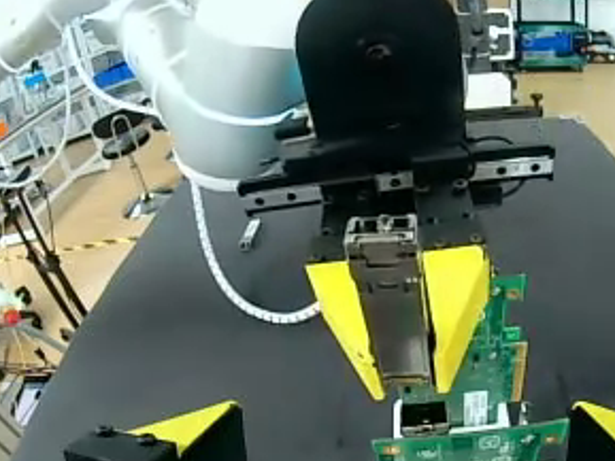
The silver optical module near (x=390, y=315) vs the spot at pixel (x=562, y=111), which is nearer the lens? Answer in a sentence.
The silver optical module near (x=390, y=315) sits closer.
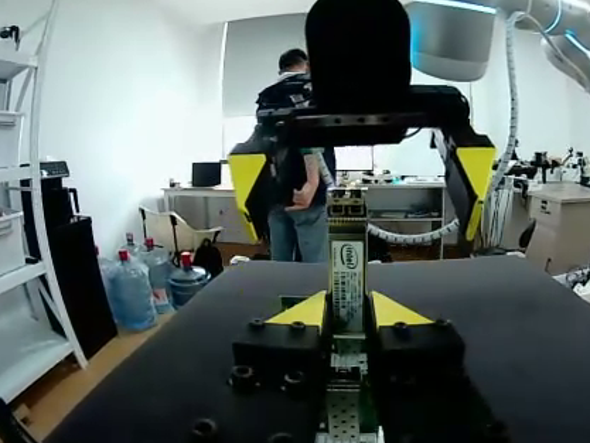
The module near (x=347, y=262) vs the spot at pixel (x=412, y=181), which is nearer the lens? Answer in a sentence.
The module near (x=347, y=262) sits closer.
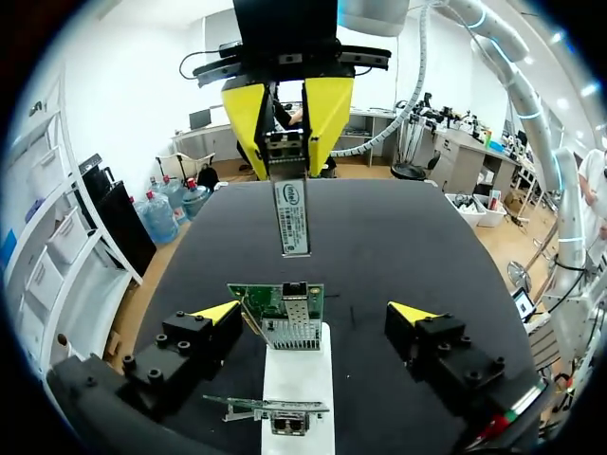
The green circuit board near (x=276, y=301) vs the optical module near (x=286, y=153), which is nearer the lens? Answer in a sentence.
The optical module sits closer.
